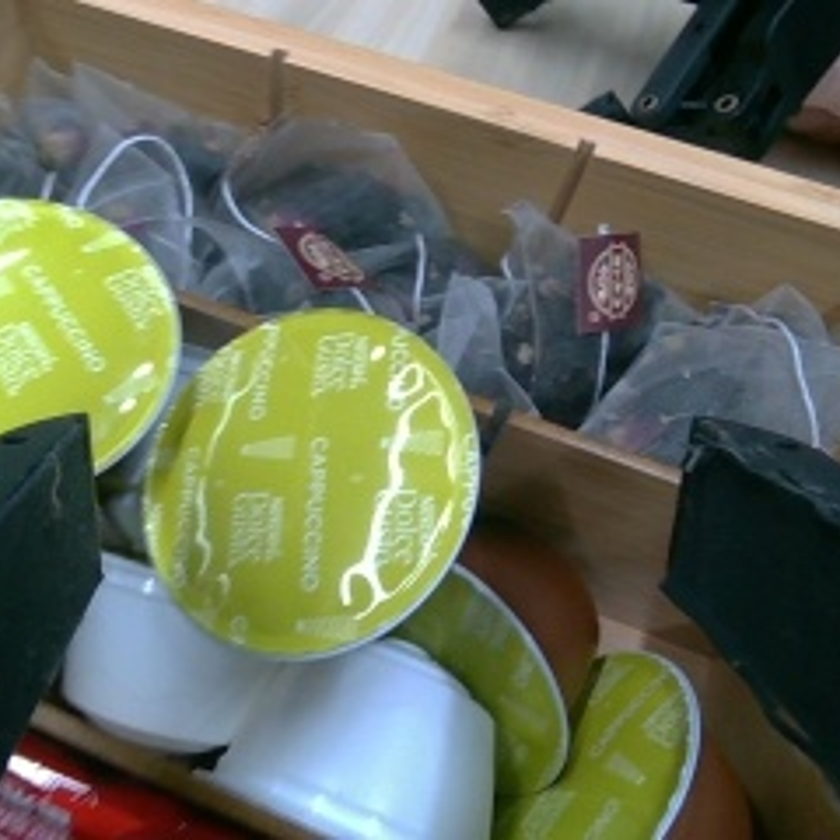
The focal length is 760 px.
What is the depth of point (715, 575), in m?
0.084
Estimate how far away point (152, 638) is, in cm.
12.0
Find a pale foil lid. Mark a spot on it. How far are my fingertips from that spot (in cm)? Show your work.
Where the fingertips would meet: at (383, 471), depth ≈ 11.4 cm
Pale foil lid: at (309, 491), depth ≈ 11.1 cm
Forward = object depth - fingertip depth = 11.1 - 11.4 = -0.3 cm
Right of the fingertips ≈ -1.1 cm
Down from the fingertips ≈ 0.3 cm
Distance = √(forward² + right² + down²) = √((-0.3)² + (-1.1)² + 0.3²) = 1.2 cm
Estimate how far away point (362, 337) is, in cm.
11.8
